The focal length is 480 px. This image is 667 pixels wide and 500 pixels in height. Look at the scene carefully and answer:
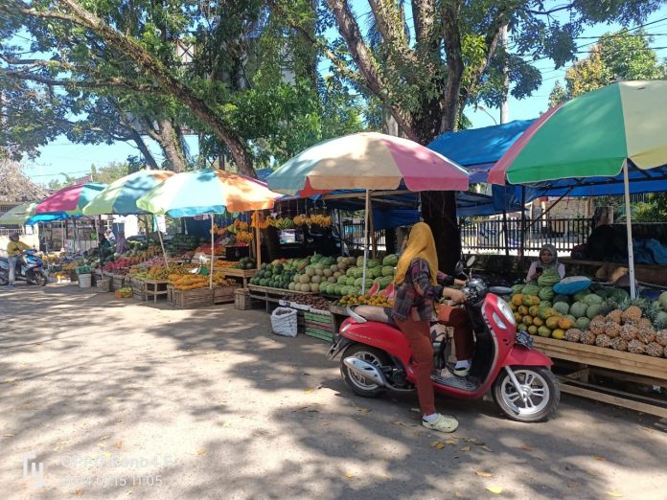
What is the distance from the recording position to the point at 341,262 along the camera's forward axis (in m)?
8.14

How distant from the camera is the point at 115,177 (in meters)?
77.5

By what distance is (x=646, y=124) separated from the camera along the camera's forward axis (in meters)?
4.13

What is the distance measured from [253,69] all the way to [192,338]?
31.6 ft

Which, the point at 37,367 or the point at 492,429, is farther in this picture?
the point at 37,367

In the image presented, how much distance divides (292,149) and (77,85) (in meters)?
6.35

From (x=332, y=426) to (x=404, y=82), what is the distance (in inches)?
221

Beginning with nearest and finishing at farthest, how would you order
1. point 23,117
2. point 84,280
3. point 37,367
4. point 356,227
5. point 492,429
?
1. point 492,429
2. point 37,367
3. point 84,280
4. point 356,227
5. point 23,117

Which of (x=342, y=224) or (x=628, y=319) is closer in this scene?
(x=628, y=319)

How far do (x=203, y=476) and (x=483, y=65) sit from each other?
784cm

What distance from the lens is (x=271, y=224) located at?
10.6m

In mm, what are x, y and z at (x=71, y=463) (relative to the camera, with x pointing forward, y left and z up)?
(3537, 1933, -1573)

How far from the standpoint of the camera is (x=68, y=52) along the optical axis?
15289 mm

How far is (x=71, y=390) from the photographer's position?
5082 mm

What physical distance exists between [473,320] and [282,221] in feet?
23.2

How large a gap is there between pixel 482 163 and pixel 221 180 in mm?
5044

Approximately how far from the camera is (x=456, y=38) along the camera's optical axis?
661 centimetres

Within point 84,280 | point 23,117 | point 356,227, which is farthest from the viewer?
point 23,117

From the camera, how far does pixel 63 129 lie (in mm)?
23406

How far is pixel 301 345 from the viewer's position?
6879 mm

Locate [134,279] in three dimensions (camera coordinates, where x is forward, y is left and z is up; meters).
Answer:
(11.68, 4.84, -0.71)

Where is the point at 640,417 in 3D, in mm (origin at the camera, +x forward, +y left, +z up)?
(4281, -2742, -1493)

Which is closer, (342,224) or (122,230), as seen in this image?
(342,224)
